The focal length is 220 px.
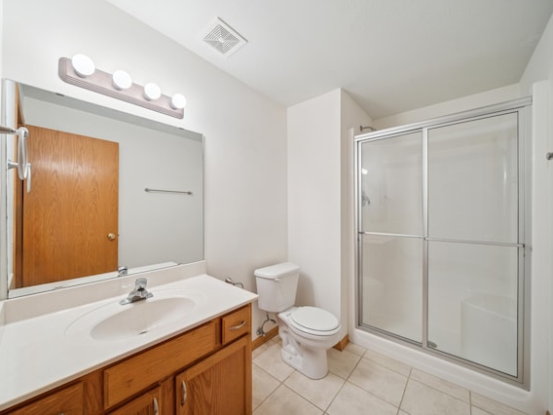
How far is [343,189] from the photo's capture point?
2129 mm

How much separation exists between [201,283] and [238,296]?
0.33 meters

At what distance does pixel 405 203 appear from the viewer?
224 centimetres

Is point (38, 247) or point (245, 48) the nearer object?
point (38, 247)

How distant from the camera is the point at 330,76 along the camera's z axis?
191cm

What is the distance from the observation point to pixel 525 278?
60.6 inches

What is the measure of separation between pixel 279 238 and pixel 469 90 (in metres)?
2.30

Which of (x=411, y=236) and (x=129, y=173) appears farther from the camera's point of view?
(x=411, y=236)

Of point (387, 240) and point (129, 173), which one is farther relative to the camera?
point (387, 240)

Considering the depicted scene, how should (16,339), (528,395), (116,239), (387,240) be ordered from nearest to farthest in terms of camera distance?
(16,339) < (116,239) < (528,395) < (387,240)

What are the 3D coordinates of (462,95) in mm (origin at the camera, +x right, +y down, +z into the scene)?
(1851, -1112, 2306)

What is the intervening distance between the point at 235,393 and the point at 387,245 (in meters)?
1.86

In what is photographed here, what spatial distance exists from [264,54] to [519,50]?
1.78 m

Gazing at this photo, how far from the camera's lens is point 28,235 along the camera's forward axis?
0.98 m

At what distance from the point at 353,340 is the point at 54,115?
2755 millimetres

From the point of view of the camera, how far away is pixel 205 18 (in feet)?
4.35

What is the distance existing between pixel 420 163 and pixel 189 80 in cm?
209

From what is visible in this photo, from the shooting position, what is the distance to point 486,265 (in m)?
2.00

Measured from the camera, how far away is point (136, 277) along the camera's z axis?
125cm

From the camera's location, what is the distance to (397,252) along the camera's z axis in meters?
2.40

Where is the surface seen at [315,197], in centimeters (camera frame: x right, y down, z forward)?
(38, -10, 224)

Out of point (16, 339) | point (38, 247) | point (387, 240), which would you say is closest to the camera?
point (16, 339)

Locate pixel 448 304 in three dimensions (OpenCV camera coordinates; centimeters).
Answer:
(162, 92, 219)
